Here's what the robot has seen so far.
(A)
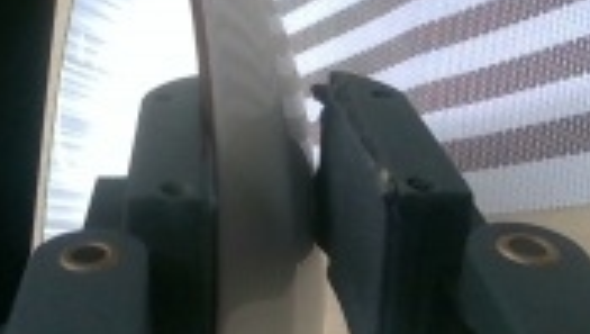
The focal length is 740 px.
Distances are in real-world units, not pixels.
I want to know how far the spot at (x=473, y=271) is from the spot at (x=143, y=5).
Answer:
about 6.0 inches
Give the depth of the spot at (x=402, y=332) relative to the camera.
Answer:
about 3.2 inches
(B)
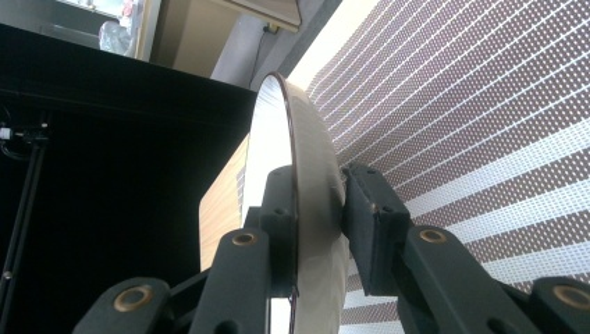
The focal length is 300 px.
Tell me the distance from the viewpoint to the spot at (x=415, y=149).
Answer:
about 7.7 inches
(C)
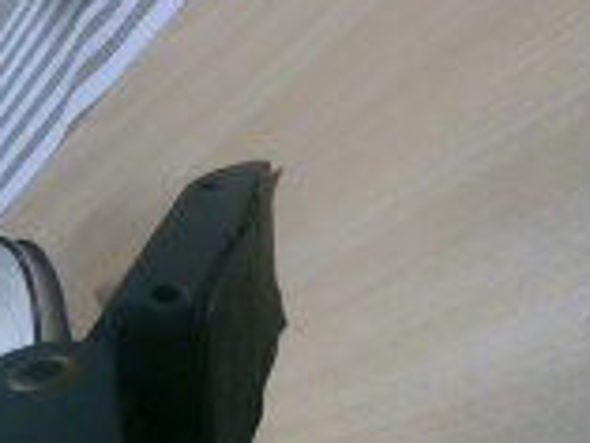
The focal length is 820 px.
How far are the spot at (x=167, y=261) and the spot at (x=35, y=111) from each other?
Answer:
about 13.8 inches
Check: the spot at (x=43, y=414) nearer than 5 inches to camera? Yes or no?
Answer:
yes
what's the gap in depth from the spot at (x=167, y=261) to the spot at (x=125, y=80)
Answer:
about 9.1 inches
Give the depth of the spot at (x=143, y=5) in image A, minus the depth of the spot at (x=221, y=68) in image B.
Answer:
-71.6 inches
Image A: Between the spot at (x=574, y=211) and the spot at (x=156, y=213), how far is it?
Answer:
about 6.9 inches
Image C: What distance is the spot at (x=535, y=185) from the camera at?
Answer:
about 5.3 inches
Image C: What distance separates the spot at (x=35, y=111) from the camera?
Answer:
about 16.1 inches
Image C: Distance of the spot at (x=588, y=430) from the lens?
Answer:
about 4.6 inches
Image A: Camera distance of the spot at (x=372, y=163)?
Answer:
about 3.3 inches
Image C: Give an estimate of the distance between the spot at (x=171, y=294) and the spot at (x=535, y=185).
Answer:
about 3.1 inches
